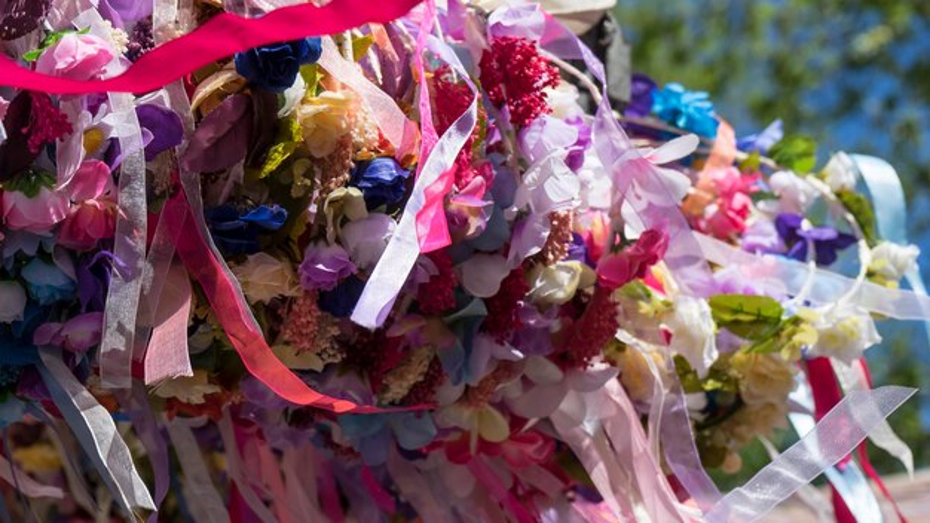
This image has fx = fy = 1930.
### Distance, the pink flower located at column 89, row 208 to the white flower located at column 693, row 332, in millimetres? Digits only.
357

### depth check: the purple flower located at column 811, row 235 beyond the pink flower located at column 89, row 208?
Yes.

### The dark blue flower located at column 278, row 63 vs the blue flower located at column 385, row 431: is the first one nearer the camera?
Yes.

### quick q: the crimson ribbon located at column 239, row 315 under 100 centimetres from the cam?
Yes.

